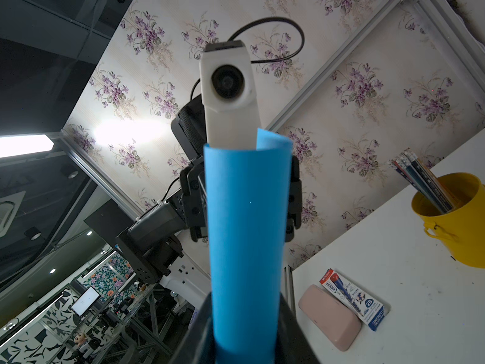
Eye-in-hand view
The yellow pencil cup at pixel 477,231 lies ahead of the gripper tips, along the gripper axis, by 18.7 centimetres.
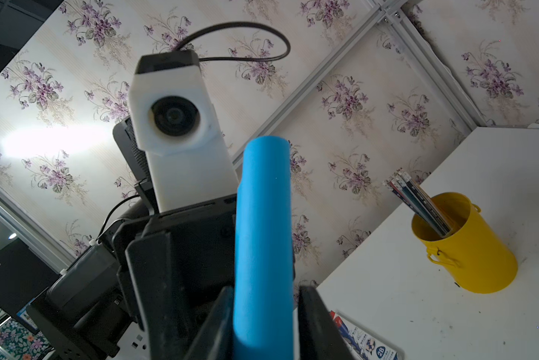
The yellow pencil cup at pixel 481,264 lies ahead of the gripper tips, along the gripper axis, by 20.4 centimetres.
